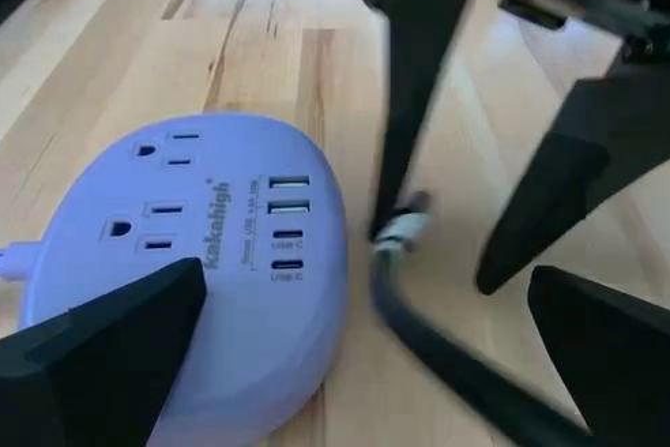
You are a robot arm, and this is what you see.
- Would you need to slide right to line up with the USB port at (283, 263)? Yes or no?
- no
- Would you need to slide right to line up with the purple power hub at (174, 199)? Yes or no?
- no
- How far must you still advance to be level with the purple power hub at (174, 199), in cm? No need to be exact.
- 4 centimetres
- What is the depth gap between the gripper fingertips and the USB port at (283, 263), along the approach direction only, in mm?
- 17 millimetres
